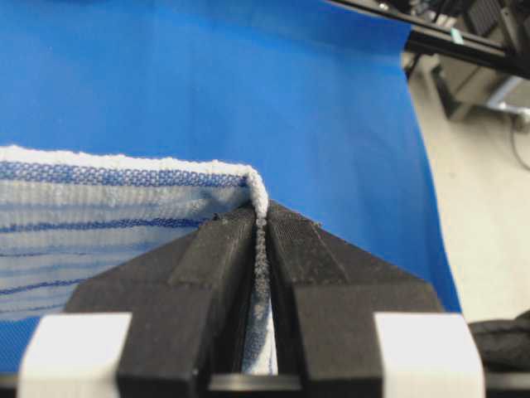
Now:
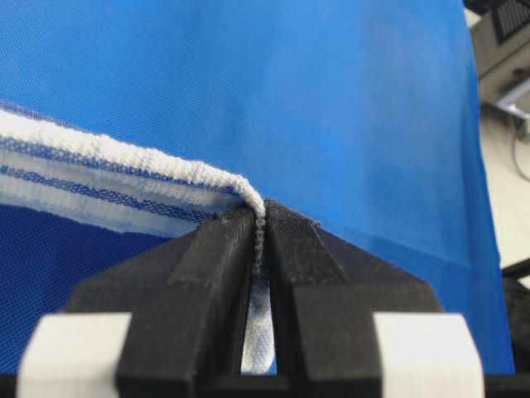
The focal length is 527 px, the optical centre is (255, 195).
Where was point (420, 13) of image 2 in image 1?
[365, 114]
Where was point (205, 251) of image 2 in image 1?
on the gripper
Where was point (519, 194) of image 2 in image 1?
[528, 188]
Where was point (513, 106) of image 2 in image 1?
[503, 104]
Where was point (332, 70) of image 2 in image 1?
hidden
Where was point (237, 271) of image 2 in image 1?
on the gripper
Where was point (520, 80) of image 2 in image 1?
[502, 80]
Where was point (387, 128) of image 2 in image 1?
hidden
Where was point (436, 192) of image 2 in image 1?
hidden
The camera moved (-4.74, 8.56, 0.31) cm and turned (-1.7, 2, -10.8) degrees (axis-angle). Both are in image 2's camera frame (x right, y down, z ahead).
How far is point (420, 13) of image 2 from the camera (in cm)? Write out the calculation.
Match in image 1: (365, 114)
Lens distortion: small
Without the rotation = (365, 114) rotated by (1.7, -2, 10.8) degrees = (361, 119)
Disparity in y = 119 - 13 = 106 px
Pixels from centre = 119 - 195 = -76 px
Depth = (focal length * move down - pixels from centre * move ahead) / disparity = (527 * 8.56 - (-76) * 0.31) / 106 = (4511.12 - (-23.56)) / 106 = 4534.68 / 106 = 42.8 cm
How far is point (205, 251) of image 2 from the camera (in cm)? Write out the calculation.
Match in image 1: it moves with the camera, so can't triangulate
Depth: about 11.1 cm
